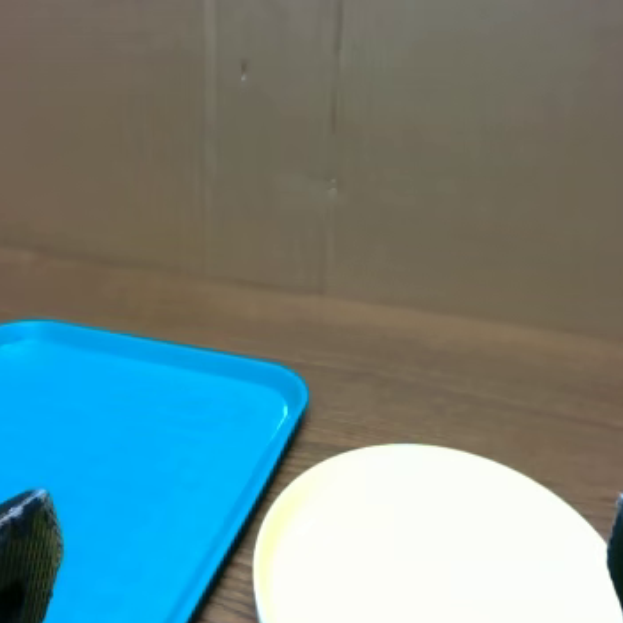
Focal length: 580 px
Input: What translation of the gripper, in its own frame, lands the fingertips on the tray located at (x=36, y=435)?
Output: Measured from the fingertips in the end effector's frame, the tray located at (x=36, y=435) lies 0.205 meters to the left, 0.171 meters down and 0.249 meters forward.
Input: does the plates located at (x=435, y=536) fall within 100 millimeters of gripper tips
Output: no
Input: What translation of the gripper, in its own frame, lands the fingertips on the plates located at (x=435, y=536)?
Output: The gripper should go 0.058 meters to the right, 0.184 meters down and 0.174 meters forward.
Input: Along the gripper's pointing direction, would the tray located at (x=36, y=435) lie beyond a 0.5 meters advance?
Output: no
